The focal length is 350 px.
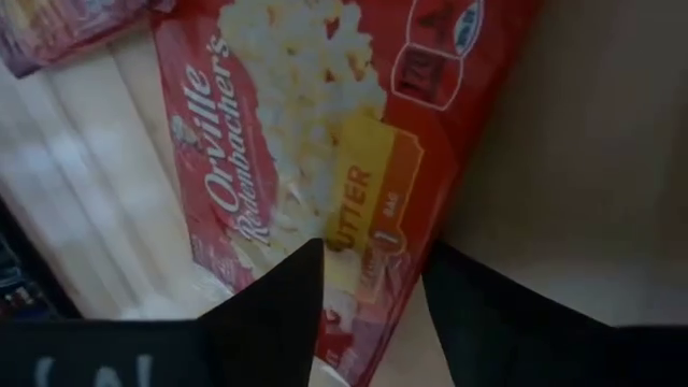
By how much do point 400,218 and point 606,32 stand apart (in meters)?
0.06

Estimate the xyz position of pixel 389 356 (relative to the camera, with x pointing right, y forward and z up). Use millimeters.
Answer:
(18, 141, -65)

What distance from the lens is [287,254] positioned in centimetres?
12.4

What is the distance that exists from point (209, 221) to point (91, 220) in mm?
143

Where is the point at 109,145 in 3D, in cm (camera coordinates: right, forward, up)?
(-12.1, 17.5, 2.6)

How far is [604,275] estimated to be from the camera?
0.08 m

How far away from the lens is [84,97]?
0.17m

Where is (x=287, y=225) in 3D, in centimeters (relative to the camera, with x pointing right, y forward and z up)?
(-2.0, 11.6, -1.0)

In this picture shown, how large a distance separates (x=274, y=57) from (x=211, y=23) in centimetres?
2.3

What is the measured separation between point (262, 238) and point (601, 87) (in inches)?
4.20

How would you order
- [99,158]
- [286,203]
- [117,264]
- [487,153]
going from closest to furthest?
[487,153]
[286,203]
[99,158]
[117,264]

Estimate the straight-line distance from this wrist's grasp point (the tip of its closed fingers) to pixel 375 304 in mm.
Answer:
15

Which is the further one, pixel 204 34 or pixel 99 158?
pixel 99 158

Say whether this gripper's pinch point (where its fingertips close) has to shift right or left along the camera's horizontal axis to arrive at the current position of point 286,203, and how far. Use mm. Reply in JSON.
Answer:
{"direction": "left", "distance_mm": 29}

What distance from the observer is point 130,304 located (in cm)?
27.2

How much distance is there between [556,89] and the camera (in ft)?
0.23

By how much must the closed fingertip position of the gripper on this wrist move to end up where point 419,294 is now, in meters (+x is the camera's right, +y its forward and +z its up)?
(0.015, 0.009, -0.014)

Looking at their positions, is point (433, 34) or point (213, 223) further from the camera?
point (213, 223)

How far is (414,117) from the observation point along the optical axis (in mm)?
77

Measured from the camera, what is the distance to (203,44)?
3.94 inches

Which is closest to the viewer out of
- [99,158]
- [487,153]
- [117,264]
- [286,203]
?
[487,153]

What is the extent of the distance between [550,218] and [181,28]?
11.4 centimetres

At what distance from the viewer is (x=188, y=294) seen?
20.9 cm

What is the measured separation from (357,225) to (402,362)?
7.2cm

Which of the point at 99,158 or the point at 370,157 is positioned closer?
the point at 370,157

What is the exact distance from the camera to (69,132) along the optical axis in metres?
0.19

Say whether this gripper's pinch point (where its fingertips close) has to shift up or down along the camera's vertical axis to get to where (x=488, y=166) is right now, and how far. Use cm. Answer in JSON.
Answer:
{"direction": "up", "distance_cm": 2.7}
